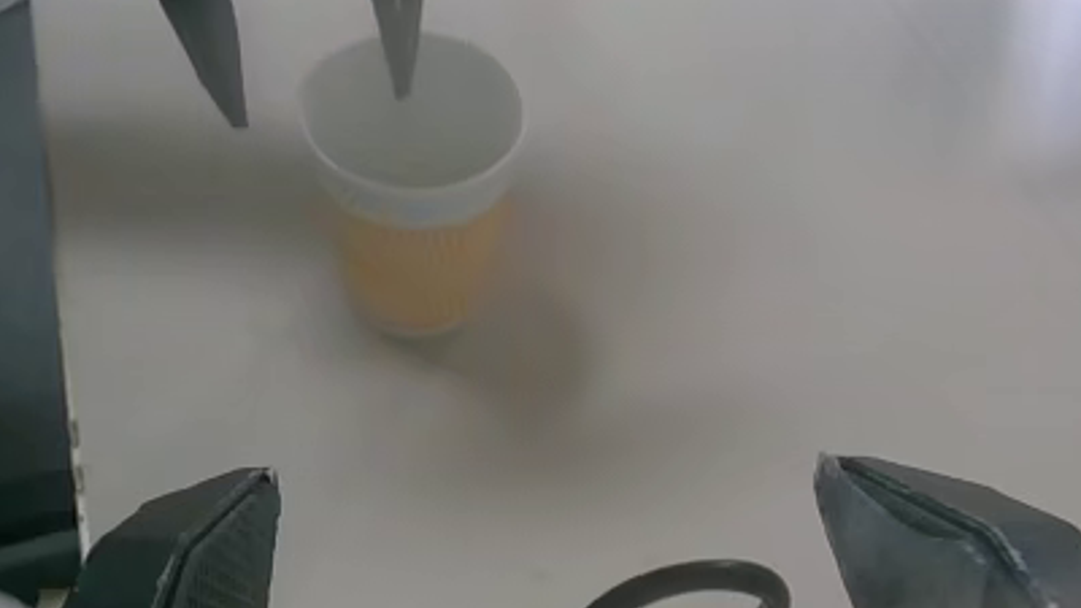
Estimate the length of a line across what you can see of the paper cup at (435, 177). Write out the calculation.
Real span ≈ 5.8 cm
Opposite edges: (333, 205), (510, 158)
Apparent span = √((510 - 333)² + (205 - 158)²) = 183 px
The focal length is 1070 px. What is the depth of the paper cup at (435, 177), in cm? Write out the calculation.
Depth = focal length · real span / apparent span = 1070 · 5.8 / 183 = 33.9 cm
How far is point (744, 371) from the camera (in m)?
0.38
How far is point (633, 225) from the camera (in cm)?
41.0
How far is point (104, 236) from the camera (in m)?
0.40
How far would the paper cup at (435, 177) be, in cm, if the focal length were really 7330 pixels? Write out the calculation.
Depth = focal length · real span / apparent span = 7330 · 5.8 / 183 = 232.3 cm
